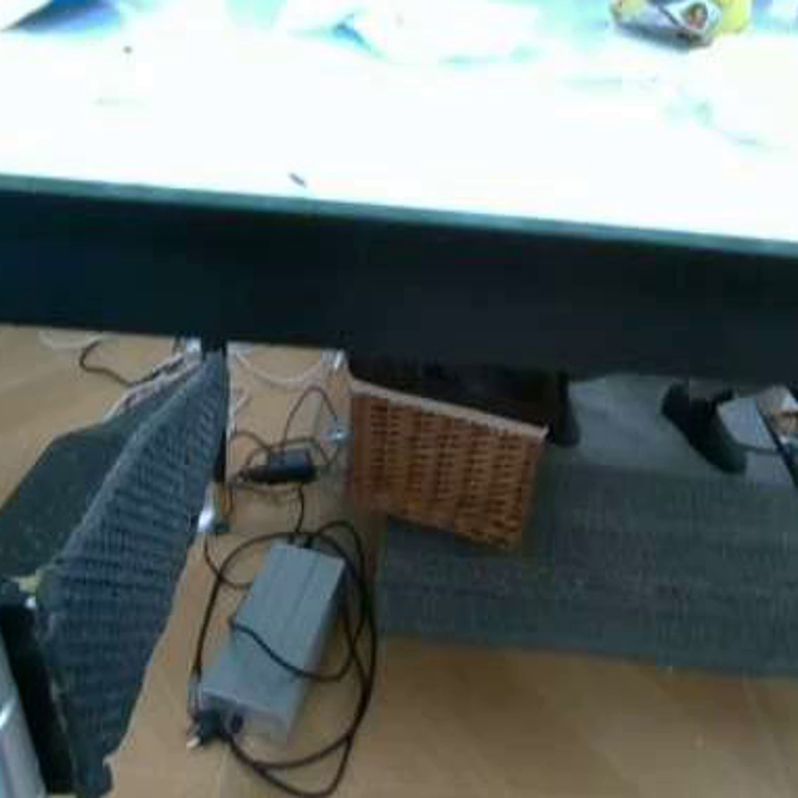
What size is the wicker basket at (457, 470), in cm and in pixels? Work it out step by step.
Actual size ≈ 28.3 cm
Opposite edges: (352, 444), (530, 489)
Apparent size = √((530 − 352)² + (489 − 444)²) = 184 px
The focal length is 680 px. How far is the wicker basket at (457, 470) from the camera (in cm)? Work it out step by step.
Distance from the camera = focal length × actual size / apparent size = 680 × 28.3 / 184 = 104.6 cm
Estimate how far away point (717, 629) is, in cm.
107.4
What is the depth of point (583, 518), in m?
1.160
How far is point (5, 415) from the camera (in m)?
1.435
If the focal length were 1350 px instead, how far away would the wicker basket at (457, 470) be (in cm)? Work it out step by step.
Distance from the camera = focal length × actual size / apparent size = 1350 × 28.3 / 184 = 207.6 cm
